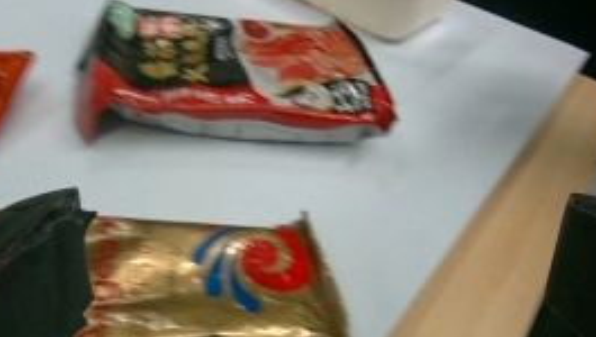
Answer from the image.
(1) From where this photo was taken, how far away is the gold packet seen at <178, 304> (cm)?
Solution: 19.2
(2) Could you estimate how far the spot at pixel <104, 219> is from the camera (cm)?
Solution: 21.0
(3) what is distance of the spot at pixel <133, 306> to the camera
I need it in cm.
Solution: 18.5
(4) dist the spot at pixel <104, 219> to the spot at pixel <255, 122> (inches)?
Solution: 4.9
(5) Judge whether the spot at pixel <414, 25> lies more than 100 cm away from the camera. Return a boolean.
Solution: false
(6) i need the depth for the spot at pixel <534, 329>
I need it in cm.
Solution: 27.5
